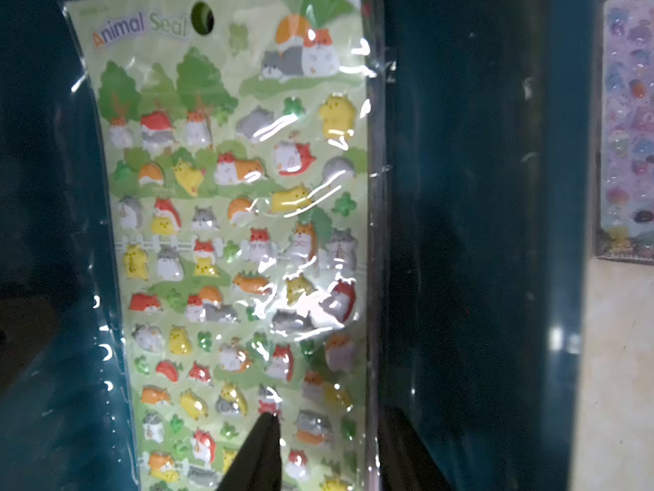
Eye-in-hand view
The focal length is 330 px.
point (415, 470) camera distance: 7 centimetres
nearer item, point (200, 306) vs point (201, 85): Point (201, 85)
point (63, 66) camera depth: 12 centimetres
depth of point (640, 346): 21 centimetres
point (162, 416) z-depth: 14 centimetres
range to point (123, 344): 14 centimetres
